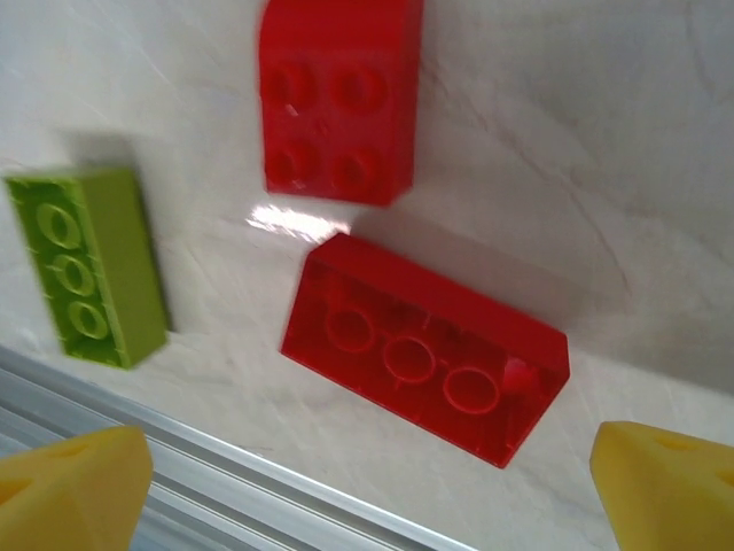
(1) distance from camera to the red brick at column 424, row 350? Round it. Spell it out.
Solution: eleven centimetres
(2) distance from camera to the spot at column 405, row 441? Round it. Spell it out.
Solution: fifteen centimetres
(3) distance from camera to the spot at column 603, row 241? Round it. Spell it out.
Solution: ten centimetres
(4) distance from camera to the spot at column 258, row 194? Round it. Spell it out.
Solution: thirteen centimetres
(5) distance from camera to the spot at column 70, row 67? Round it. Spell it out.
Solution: fourteen centimetres
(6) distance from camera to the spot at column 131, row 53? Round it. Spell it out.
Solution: thirteen centimetres
